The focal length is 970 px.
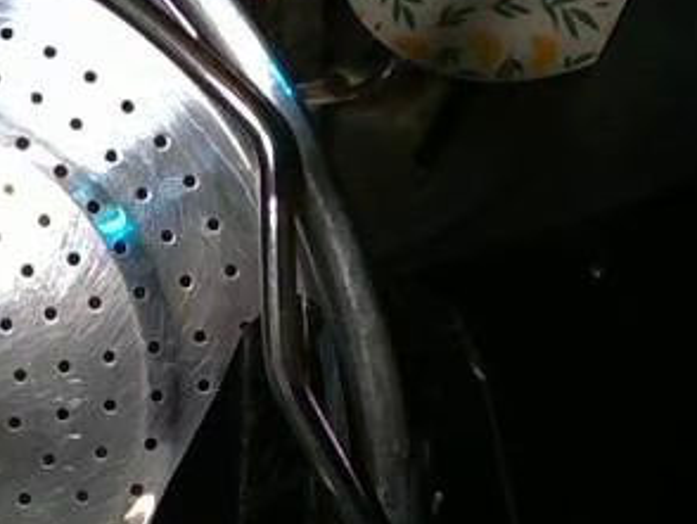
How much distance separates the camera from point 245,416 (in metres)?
0.076

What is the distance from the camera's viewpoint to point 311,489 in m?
0.073

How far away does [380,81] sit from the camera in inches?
18.88

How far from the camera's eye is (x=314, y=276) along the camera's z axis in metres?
0.077

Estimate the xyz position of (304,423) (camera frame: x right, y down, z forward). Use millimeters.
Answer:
(-3, 12, 75)

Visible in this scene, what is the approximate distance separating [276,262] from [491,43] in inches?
13.74

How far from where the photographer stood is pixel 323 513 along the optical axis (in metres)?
0.072

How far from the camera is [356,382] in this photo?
2.98 inches

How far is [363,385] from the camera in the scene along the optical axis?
0.075m

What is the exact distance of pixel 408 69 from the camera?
0.464 meters

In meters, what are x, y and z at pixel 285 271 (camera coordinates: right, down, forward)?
(-0.005, 0.001, 0.077)

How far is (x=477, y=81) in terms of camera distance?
1.326 feet

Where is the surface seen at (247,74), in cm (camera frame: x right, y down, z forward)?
(-0.8, -1.6, 7.9)
